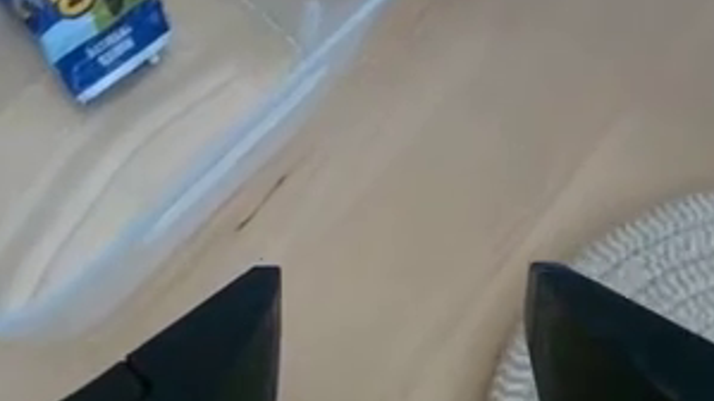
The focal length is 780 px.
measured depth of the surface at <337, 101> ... 242 millimeters
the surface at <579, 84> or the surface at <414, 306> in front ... The surface at <414, 306>
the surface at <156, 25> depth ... 222 millimeters
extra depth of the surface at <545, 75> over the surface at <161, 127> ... 35 millimeters
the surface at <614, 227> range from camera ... 249 millimeters
